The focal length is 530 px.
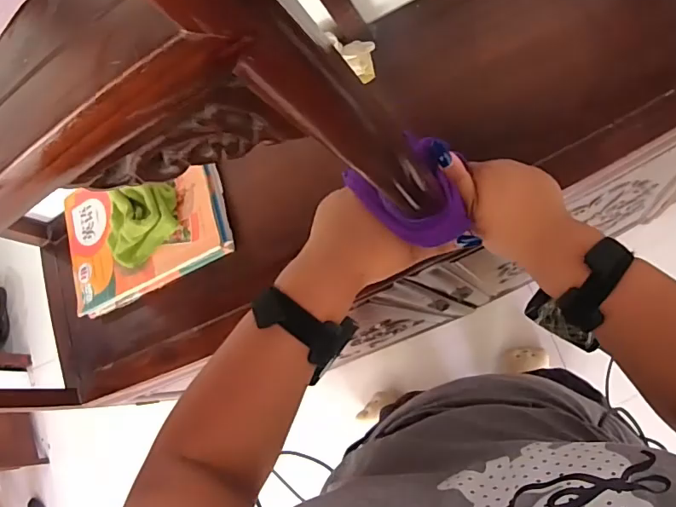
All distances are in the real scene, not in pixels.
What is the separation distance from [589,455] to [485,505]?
69mm

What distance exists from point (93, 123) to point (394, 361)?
140.5cm

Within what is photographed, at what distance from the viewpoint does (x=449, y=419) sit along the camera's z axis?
16.12 inches

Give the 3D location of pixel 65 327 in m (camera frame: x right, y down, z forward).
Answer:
(-0.413, 0.124, 0.718)

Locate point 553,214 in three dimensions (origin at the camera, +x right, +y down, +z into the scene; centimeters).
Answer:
(15.8, -2.6, 36.3)

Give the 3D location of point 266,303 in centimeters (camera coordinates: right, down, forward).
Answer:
(-5.3, 3.8, 39.0)

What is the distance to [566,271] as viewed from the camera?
354mm

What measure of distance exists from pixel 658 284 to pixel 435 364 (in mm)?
1108

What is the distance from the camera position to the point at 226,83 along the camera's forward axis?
0.543ft

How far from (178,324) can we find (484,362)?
87.3 cm

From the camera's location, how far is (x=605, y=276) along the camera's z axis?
33.0 centimetres

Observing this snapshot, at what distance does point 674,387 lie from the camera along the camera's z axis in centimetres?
30.1

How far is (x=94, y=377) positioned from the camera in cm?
67.7

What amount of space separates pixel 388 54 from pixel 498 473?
480mm

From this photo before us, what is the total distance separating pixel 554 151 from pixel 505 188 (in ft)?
0.50

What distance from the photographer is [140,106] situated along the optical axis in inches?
5.98

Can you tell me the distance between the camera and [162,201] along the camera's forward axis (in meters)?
0.61

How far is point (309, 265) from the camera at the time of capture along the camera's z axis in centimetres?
39.8
